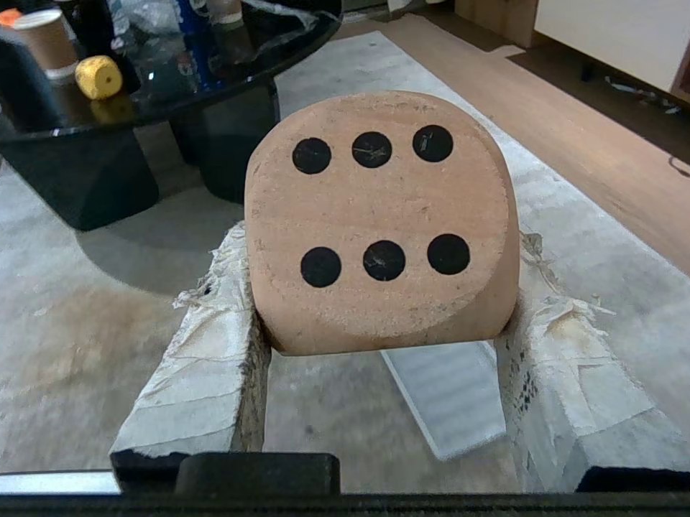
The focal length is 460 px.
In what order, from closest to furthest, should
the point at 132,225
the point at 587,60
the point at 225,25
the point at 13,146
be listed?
the point at 13,146 → the point at 225,25 → the point at 132,225 → the point at 587,60

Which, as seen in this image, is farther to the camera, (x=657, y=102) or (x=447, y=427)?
(x=657, y=102)

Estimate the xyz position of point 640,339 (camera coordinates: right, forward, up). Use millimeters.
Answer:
(527, 829, -145)

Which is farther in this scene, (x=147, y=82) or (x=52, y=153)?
(x=52, y=153)

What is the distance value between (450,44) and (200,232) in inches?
53.36

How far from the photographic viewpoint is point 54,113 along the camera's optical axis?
28.15 inches

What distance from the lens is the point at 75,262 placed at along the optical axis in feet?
3.672

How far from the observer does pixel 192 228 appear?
1.169 metres

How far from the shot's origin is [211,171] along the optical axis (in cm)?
117.6

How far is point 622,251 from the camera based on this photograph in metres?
0.987

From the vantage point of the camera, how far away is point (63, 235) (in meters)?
1.201

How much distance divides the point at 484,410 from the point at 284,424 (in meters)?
0.330

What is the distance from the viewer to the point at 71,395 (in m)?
0.846

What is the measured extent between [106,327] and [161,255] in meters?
0.216

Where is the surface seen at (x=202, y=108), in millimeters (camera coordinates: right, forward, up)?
(-226, 721, 236)

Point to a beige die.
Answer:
(380, 208)

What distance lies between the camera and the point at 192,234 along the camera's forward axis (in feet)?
3.777

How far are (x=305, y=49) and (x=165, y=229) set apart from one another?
1.980 ft
